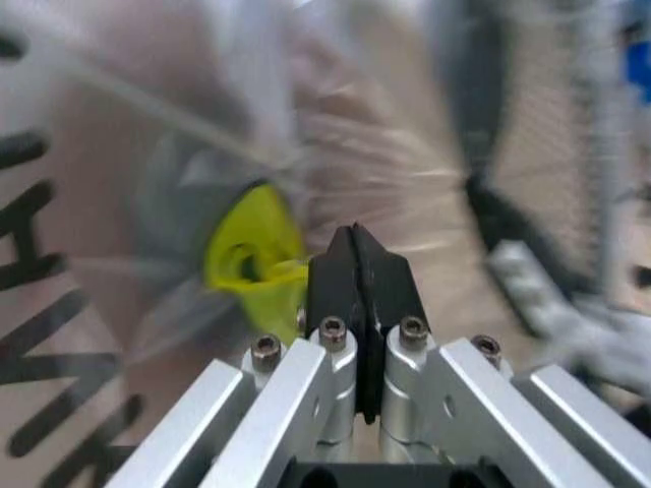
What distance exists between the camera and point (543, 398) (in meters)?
0.069

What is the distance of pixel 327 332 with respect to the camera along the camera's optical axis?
8.7 cm

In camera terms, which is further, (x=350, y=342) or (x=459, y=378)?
(x=350, y=342)

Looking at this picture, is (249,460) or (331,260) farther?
(331,260)

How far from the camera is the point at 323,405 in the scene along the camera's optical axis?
78 mm

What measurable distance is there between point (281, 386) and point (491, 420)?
41 millimetres

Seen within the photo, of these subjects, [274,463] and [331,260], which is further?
[331,260]

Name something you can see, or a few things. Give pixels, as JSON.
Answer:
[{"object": "yellow logo", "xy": [247, 254]}]

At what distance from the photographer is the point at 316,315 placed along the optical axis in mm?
98

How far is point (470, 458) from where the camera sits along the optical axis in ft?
0.223

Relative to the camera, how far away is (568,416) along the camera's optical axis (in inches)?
2.56

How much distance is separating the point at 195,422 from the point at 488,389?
58 millimetres

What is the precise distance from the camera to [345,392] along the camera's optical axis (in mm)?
88

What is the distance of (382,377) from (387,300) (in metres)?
0.017

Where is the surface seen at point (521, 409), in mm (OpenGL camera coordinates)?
(37, -23, -61)

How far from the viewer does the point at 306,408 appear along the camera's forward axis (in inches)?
2.73

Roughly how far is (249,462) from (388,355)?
1.75 inches

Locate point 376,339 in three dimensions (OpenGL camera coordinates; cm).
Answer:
(1.5, -2.0, -9.3)
